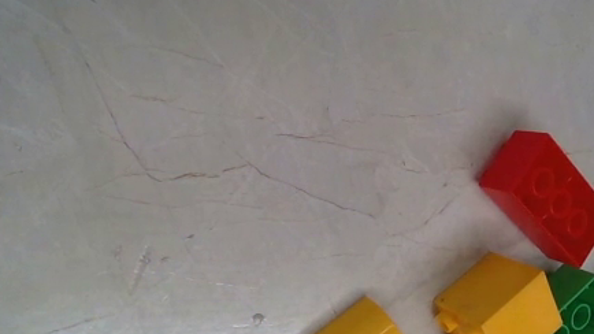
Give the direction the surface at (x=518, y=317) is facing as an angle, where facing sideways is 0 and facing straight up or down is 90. 89°
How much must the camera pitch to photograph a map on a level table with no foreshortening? 25°
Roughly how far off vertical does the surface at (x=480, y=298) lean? 1°
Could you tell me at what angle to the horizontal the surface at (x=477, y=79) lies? 0°
